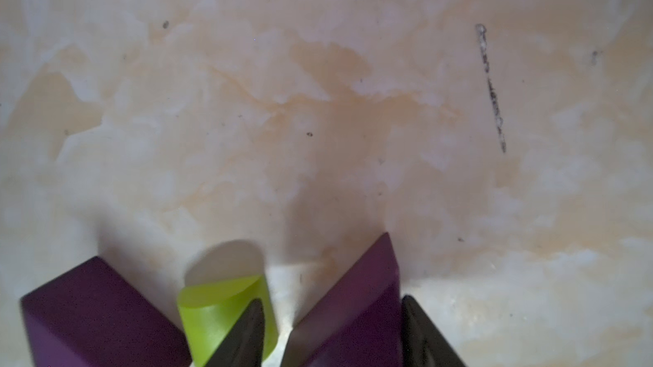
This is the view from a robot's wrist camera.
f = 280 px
pointing at the lime-green cylinder stub at (213, 304): required horizontal and vertical move
Answer in cm. Roughly is fine.
4 centimeters left; 0 centimeters up.
Gripper-to-purple triangle at (111, 356) alignment offset, please. Answer in cm. Roughly is fine.
7 centimeters left; 1 centimeter down.
Camera-to-lime-green cylinder stub at (213, 304) range? Answer in cm. Roughly is fine.
Around 10 centimeters.
